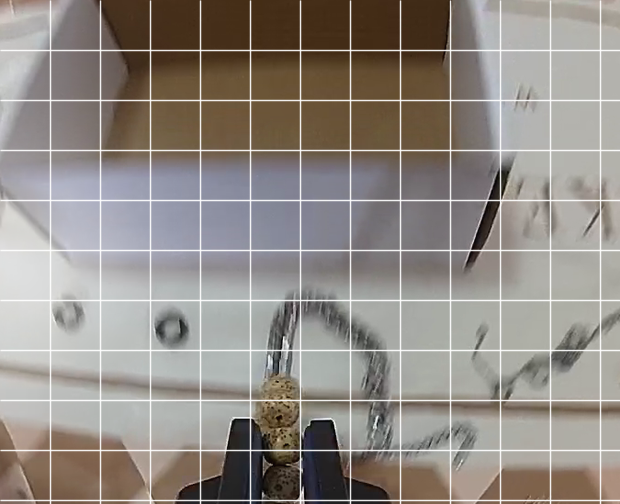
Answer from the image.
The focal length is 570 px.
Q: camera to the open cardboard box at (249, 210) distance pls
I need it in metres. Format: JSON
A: {"result_m": 0.197}
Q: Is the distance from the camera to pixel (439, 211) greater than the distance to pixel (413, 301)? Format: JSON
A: {"result": false}
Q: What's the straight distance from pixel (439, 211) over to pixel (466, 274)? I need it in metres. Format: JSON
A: {"result_m": 0.046}
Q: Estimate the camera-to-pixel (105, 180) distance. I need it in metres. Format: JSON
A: {"result_m": 0.183}
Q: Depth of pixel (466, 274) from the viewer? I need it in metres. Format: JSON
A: {"result_m": 0.225}
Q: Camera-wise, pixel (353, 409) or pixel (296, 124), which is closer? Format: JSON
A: {"result": "pixel (353, 409)"}
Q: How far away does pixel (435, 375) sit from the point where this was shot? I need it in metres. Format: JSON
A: {"result_m": 0.208}
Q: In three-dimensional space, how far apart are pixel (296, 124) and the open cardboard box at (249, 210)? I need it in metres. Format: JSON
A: {"result_m": 0.082}
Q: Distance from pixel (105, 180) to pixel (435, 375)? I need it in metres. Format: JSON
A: {"result_m": 0.139}
